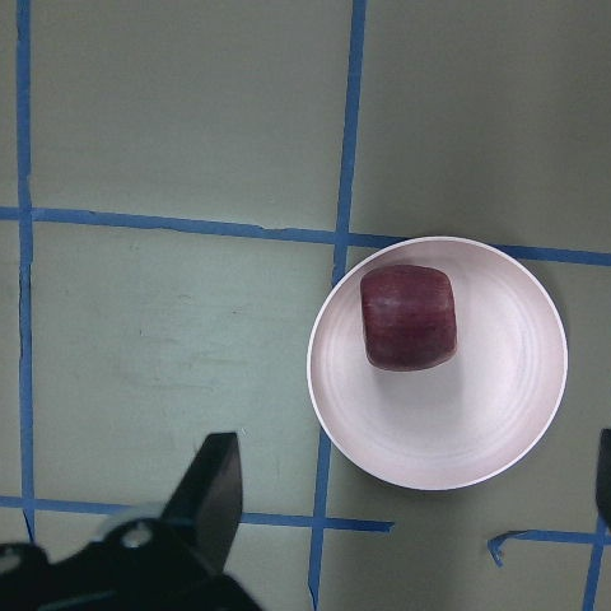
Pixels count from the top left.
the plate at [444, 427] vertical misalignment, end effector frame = 12.3 centimeters down.
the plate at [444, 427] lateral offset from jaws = 3.8 centimeters right.
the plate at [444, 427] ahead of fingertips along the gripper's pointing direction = 29.7 centimeters.
